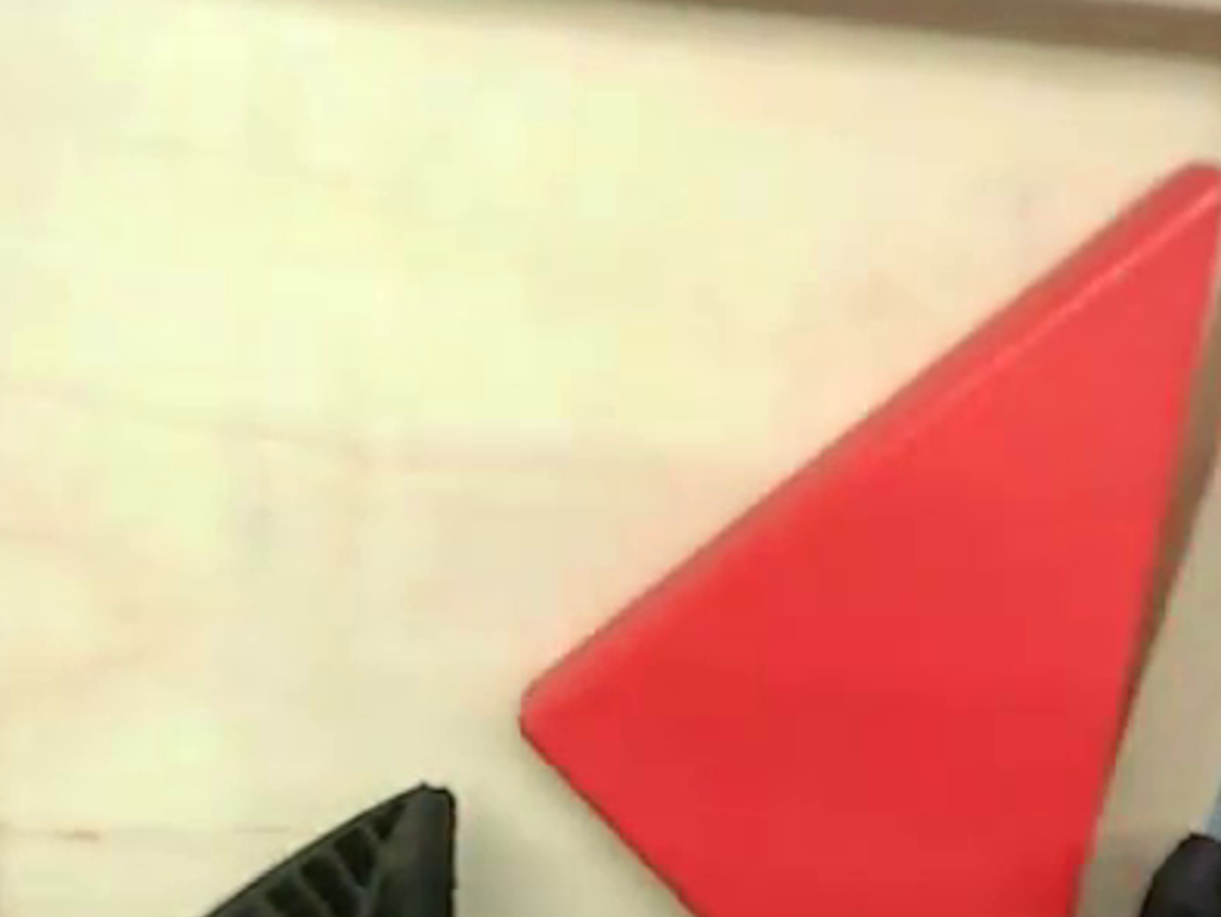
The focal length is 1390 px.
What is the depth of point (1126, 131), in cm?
10.2
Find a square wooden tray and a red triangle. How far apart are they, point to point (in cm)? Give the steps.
Square wooden tray: at (295, 249), depth ≈ 10.7 cm
Red triangle: at (847, 723), depth ≈ 11.3 cm
Difference in the image plane ≈ 5.7 cm
Depth difference = 11.3 − 10.7 = 0.6 cm
Straight-line distance = √(difference in the image plane² + depth difference²) = √(5.7² + 0.6²) = 5.7 cm
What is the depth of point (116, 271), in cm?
10.8
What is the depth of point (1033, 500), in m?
0.106
